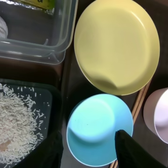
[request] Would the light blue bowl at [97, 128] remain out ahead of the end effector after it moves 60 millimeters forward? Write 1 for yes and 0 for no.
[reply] 1
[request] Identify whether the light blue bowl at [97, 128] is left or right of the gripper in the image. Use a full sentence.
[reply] With the gripper as reference, the light blue bowl at [97, 128] sits to the right.
